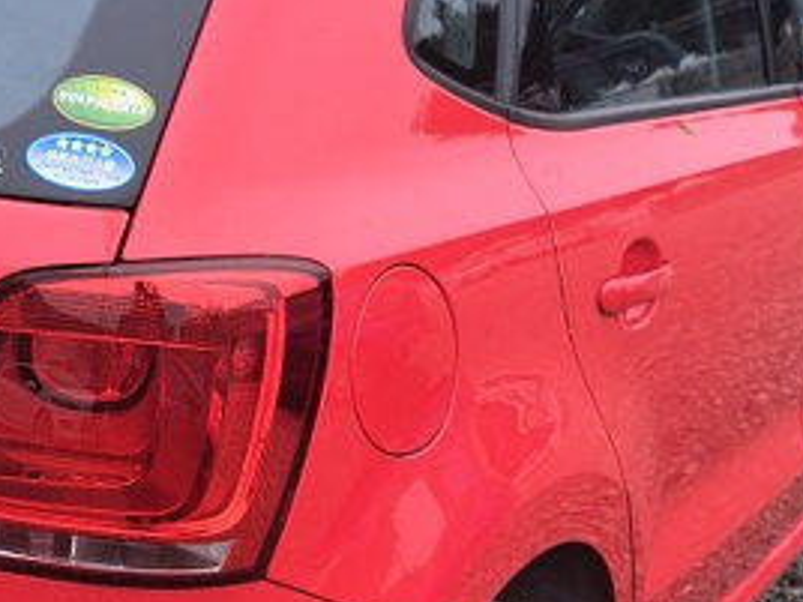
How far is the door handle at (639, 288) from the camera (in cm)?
167.5
